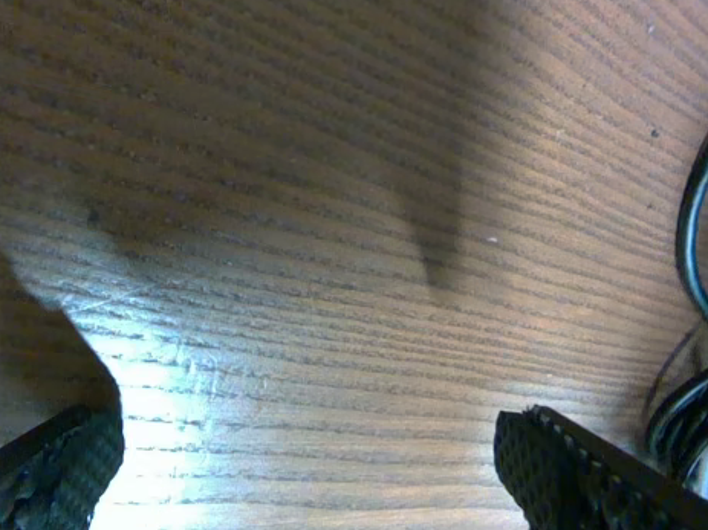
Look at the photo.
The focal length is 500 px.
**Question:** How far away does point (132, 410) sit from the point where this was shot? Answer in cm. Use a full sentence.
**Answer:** Looking through the camera, point (132, 410) is about 9.4 cm away.

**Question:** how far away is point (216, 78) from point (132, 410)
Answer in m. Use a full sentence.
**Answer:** From point (132, 410) to point (216, 78) it is 0.064 m.

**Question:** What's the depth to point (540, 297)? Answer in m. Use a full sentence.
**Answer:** The camera sees point (540, 297) at a depth of 0.140 m.

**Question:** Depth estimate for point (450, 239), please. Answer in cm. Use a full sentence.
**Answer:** Point (450, 239) has a depth from the camera of 11.7 cm.

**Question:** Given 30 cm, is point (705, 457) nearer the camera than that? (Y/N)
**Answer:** Y

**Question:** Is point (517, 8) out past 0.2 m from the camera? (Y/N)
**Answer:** N

